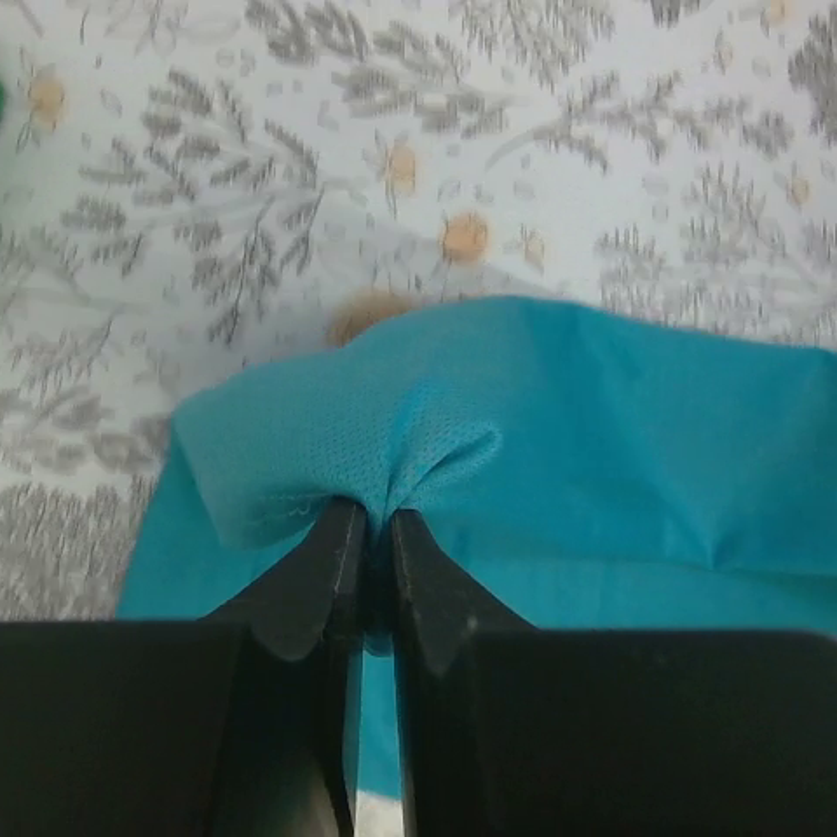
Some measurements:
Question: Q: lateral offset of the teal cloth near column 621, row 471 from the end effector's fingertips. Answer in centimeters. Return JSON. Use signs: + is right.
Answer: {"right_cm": 9.5}

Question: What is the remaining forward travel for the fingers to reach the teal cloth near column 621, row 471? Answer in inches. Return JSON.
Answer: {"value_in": 3.0}

